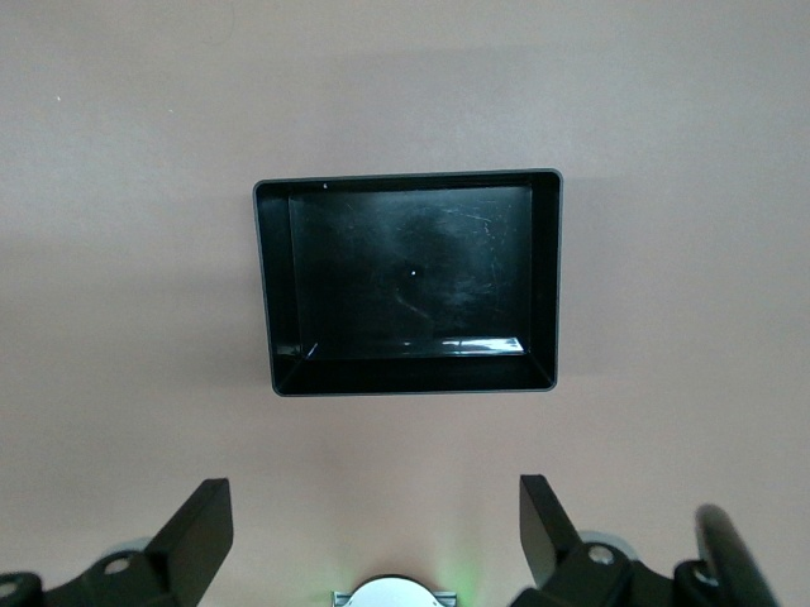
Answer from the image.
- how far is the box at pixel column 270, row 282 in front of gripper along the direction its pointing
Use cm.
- 38.9 cm.
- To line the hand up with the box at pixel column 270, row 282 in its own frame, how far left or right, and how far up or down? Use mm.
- Left: 139 mm, up: 41 mm.
